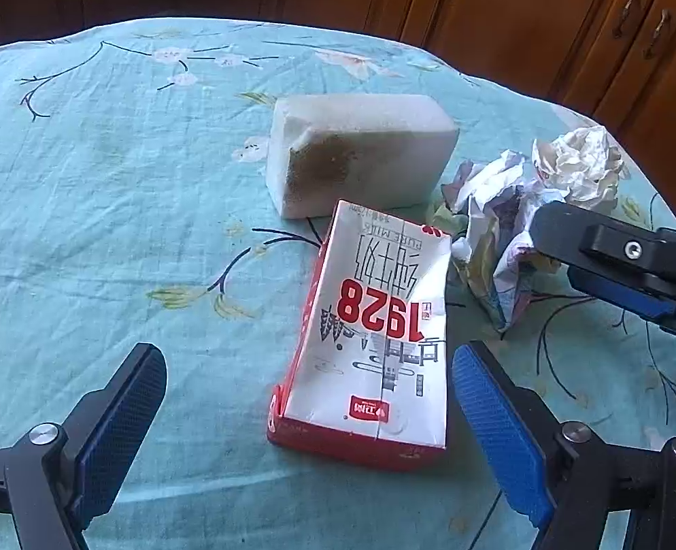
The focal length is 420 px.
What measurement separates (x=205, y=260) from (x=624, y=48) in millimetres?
792

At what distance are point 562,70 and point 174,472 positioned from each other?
846 millimetres

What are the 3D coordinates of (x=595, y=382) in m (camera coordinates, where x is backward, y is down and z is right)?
(-0.165, 0.051, 0.119)

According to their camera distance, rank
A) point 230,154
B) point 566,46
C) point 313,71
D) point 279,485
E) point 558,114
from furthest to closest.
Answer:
point 566,46 → point 558,114 → point 313,71 → point 230,154 → point 279,485

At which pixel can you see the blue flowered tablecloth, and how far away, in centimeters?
(45,191), 15.9 centimeters

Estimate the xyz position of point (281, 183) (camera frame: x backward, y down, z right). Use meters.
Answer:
(-0.168, -0.037, -0.023)

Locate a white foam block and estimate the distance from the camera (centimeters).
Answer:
(358, 157), 16.3 centimeters

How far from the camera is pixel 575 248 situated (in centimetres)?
12.2

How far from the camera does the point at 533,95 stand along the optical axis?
0.72 metres

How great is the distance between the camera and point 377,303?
5.20 inches

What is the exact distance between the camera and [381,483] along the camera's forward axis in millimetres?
125

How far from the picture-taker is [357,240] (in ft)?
0.47

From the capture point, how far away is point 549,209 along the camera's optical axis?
13.2cm

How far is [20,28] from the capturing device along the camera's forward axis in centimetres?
79.3

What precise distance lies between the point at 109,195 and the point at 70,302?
0.06 meters

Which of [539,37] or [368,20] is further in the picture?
[368,20]

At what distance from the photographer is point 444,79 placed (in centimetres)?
30.4

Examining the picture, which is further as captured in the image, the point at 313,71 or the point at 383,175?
the point at 313,71

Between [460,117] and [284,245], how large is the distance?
175 millimetres
